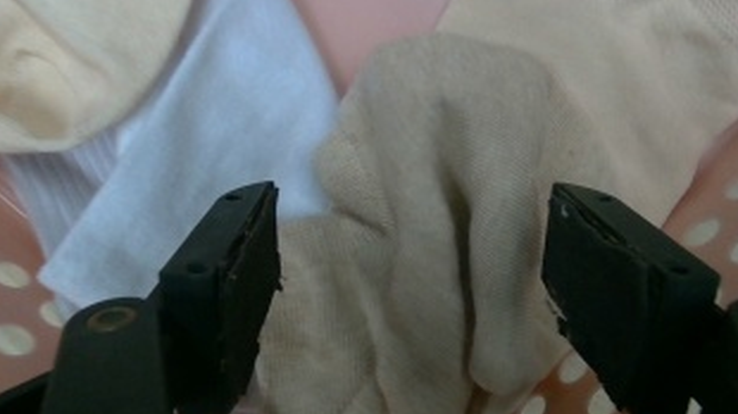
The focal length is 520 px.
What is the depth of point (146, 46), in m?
0.116
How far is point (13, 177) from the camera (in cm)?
13.8
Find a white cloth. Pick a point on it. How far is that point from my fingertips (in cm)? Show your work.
Where the fingertips would meet: at (409, 217), depth ≈ 11.2 cm
White cloth: at (227, 132), depth ≈ 12.4 cm
Ahead = object depth - fingertip depth = 12.4 - 11.2 = 1.2 cm
Right of the fingertips ≈ -4.2 cm
Down from the fingertips ≈ -2.0 cm
Distance = sqrt(ahead^2 + right^2 + down^2) = sqrt(1.2^2 + (-4.2)^2 + (-2.0)^2) = 4.8 cm
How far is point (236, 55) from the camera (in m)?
0.123
